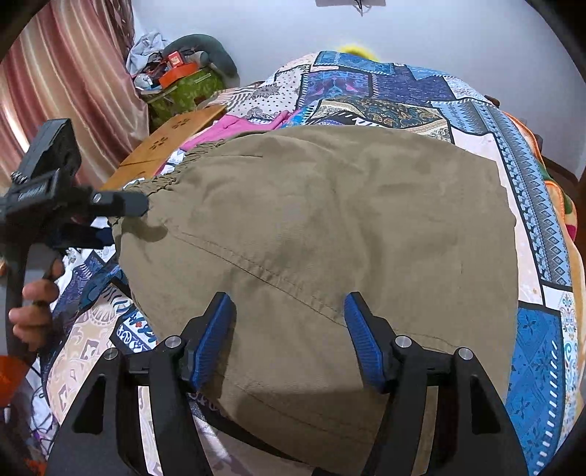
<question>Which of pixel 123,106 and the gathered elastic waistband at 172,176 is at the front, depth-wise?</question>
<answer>The gathered elastic waistband at 172,176</answer>
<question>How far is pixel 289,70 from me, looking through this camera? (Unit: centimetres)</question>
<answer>56.6 centimetres</answer>
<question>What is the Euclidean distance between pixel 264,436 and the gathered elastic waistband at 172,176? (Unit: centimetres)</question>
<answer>21.8 centimetres</answer>
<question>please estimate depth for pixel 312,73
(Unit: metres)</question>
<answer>0.518 metres</answer>
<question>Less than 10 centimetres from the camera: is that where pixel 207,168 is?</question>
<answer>No</answer>
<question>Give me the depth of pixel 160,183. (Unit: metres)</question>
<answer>0.186 metres</answer>
